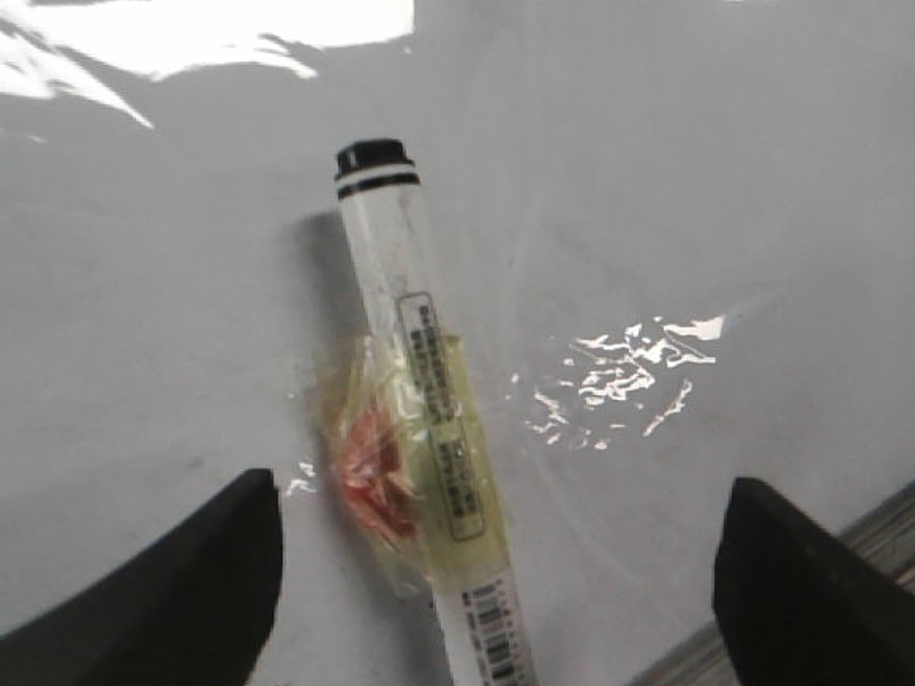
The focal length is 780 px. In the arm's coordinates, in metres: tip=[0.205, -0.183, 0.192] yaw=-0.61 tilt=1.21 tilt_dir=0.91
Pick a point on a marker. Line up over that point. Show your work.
Marker: pixel (424, 435)
Where the gripper would land: (476, 616)
Gap right in the picture ~ -0.014 m
Gap up in the picture ~ 0.021 m
Picture right, in the arm's axes = (cos(yaw), sin(yaw)) = (cos(-0.61), sin(-0.61)) = (0.820, -0.573)
Picture up, in the arm's axes = (-sin(yaw), cos(yaw)) = (0.573, 0.820)
Move = gap right * picture right + gap up * picture up = -0.014 * (0.820, -0.573) + 0.021 * (0.573, 0.820) = (0.001, 0.025) m
Goal = tip + move = (0.205, -0.183) + (0.001, 0.025) = (0.206, -0.158) m
Distance to move = sqrt(0.001**2 + 0.025**2) = 0.025 m
Lined up before the move (within 0.02 m)? 0.025 >= 0.02, so no
